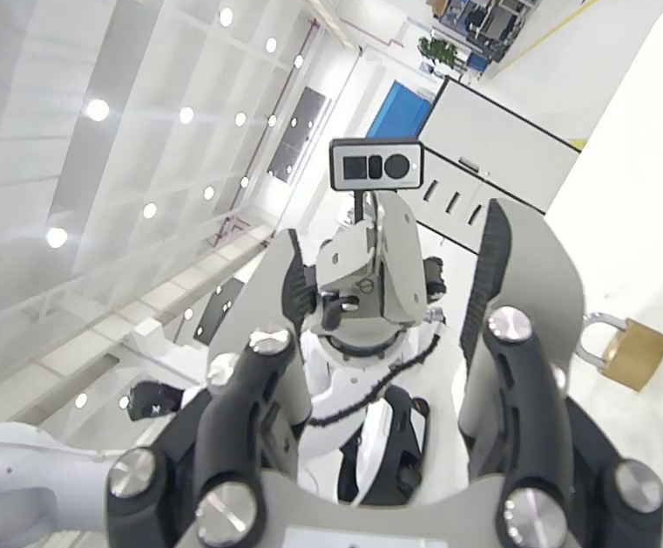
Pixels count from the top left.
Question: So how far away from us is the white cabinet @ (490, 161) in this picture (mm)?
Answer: That's 2124 millimeters.

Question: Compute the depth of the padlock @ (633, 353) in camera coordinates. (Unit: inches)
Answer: The padlock @ (633, 353) sits about 11.2 inches away.

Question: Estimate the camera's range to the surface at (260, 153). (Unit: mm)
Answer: Approximately 7546 millimeters.

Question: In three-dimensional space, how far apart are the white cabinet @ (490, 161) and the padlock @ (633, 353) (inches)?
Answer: 81.1 inches or so.

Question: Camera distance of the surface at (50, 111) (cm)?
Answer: About 379.1 centimeters.

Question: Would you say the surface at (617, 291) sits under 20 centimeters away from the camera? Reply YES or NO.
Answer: NO

